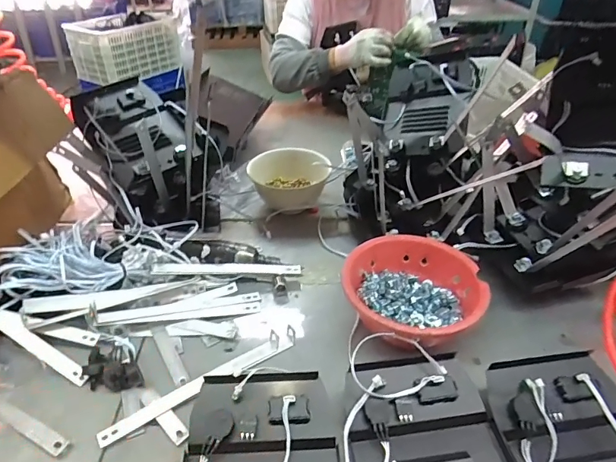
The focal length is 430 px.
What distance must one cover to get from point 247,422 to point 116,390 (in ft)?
0.573

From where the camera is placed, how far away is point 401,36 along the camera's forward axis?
1.089 meters

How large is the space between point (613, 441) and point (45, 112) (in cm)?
82.3

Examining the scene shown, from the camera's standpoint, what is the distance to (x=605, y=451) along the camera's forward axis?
1.419ft

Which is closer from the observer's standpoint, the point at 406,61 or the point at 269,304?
the point at 269,304

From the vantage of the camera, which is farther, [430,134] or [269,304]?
[430,134]

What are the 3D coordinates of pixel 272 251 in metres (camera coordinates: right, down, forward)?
(-0.059, 0.035, 0.705)

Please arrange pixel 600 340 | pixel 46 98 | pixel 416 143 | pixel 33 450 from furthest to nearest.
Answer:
1. pixel 416 143
2. pixel 46 98
3. pixel 600 340
4. pixel 33 450

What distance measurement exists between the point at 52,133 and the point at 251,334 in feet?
1.428

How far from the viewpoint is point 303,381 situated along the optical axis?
46.5 centimetres

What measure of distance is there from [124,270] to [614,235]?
0.670 metres

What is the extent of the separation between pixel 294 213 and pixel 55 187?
1.414 ft

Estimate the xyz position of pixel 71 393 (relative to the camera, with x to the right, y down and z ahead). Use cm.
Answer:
(-27.3, 18.8, 48.4)

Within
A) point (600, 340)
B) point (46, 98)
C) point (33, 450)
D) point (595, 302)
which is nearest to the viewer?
point (33, 450)

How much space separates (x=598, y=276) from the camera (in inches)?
23.89

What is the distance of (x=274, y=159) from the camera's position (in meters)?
0.829

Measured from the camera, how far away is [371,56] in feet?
3.336

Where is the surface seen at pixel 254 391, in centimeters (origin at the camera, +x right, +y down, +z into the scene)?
(-5.7, 17.3, 45.8)

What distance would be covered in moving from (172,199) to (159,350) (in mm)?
279

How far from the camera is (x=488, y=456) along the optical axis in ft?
1.412

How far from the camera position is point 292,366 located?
20.55 inches

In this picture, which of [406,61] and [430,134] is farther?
[406,61]

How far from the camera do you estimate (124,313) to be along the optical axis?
22.00 inches
